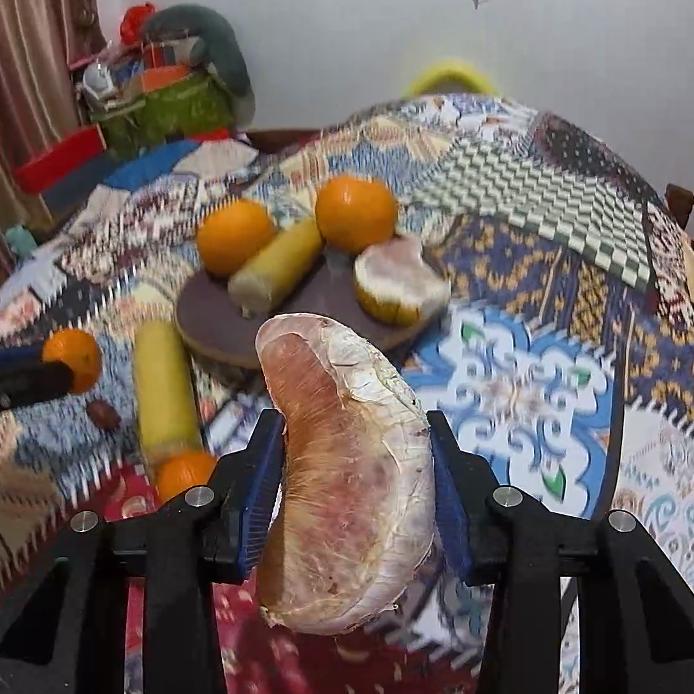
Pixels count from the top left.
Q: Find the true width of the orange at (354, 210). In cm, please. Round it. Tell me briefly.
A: Approximately 6cm.
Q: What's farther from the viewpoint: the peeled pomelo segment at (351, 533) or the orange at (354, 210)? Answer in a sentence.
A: My answer is the orange.
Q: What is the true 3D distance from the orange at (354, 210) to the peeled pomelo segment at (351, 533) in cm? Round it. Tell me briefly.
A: Straight line: 25cm.
